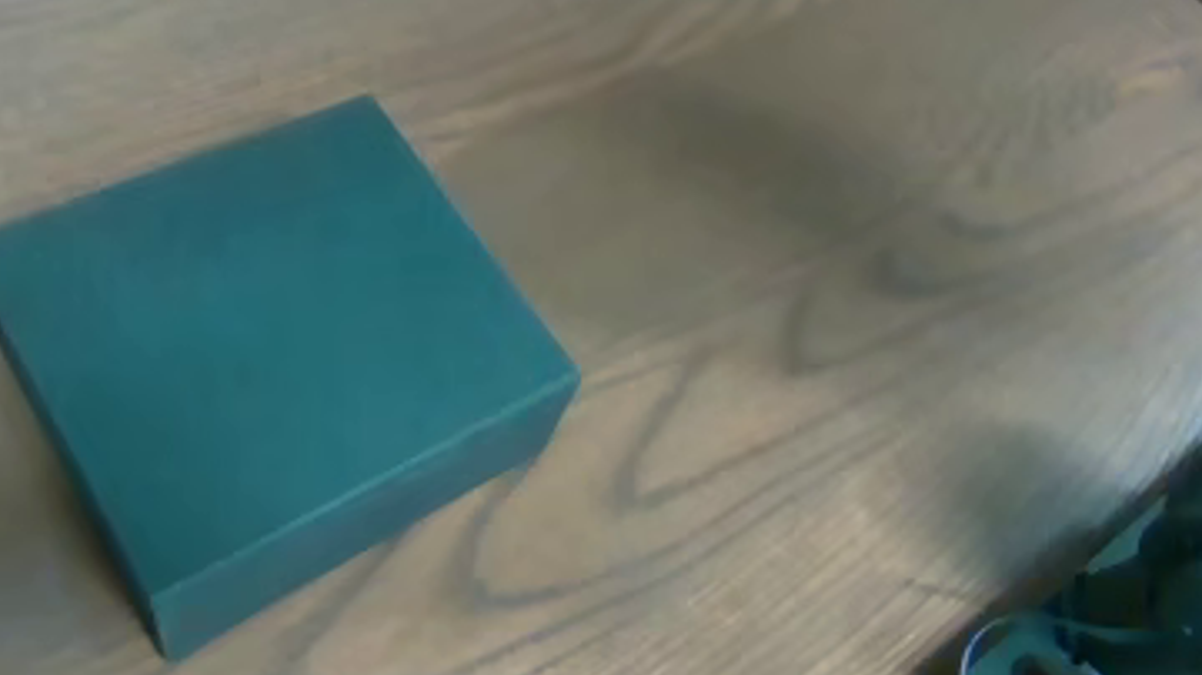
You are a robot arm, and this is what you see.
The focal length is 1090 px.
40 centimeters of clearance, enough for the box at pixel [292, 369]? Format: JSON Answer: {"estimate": true}
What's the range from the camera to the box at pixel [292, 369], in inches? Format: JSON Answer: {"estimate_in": 17.8}
